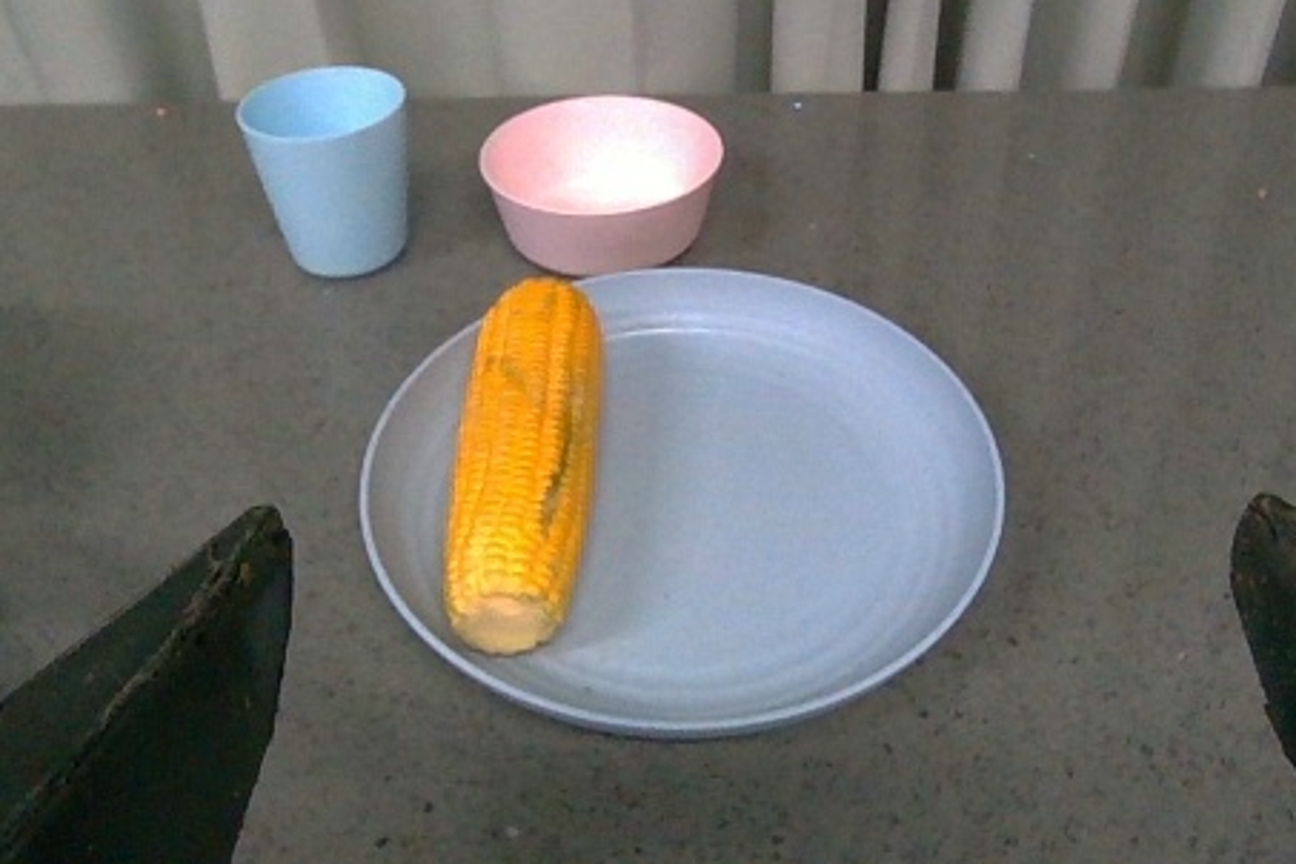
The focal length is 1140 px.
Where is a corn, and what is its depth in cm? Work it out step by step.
Pixel: (527, 462)
Edge pixels: (456, 459), (593, 475)
Size in the image = √((593 − 456)² + (475 − 459)²) = 138 px
True size ≈ 4.6 cm
Distance from the camera = focal length × true size ÷ size in the image = 1140 × 4.6 ÷ 138 = 38.0 cm
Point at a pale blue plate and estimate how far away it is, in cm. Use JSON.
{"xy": [836, 493], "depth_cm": 41.7}
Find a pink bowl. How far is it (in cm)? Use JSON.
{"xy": [599, 178], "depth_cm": 60.3}
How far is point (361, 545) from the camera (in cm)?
40.5
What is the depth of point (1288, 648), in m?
0.092
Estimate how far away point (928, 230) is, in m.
0.580
